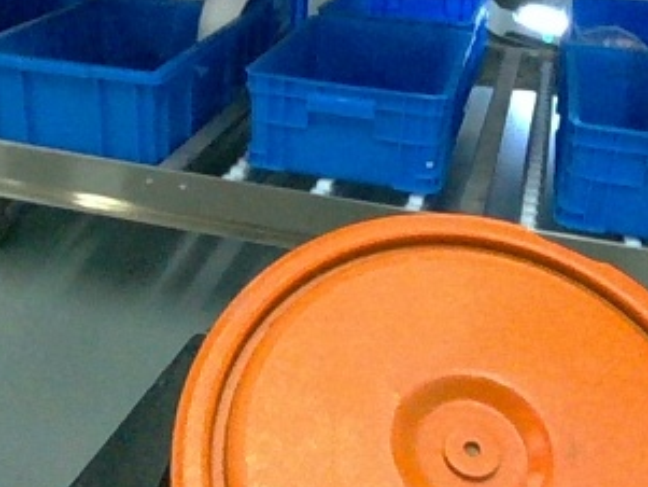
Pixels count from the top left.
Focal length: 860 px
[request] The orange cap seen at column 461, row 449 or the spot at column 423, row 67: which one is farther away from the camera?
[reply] the spot at column 423, row 67
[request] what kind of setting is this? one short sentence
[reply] It looks like an indoor storage or picking area with a metal rack.
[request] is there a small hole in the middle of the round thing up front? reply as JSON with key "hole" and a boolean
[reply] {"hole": true}
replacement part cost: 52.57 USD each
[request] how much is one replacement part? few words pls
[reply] 52.57 USD each
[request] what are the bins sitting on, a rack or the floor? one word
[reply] rack
